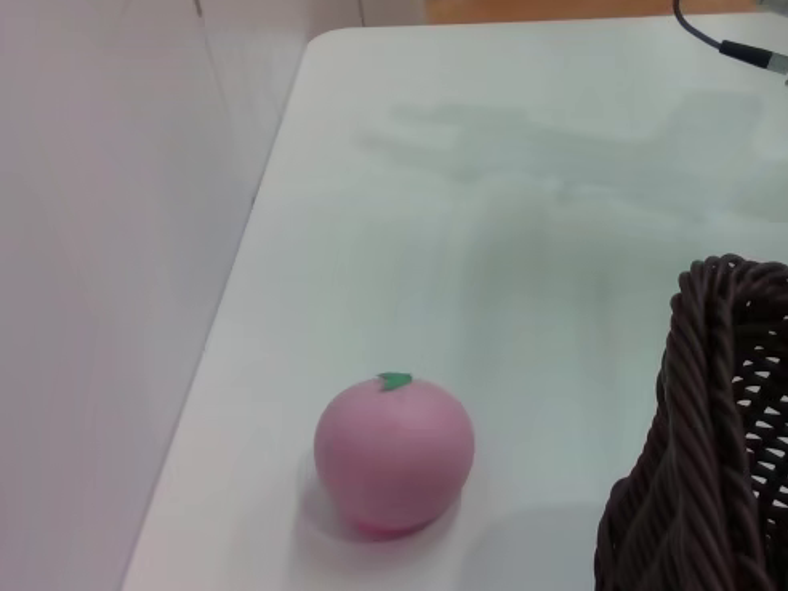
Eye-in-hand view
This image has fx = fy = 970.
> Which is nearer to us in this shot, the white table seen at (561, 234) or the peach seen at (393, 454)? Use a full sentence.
Between the peach seen at (393, 454) and the white table seen at (561, 234), the nearer to the camera turns out to be the peach.
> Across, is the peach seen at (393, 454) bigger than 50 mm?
Yes
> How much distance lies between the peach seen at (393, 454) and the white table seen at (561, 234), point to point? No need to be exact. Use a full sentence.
In the real scene, the peach seen at (393, 454) and the white table seen at (561, 234) are separated by 9 in, point to point.
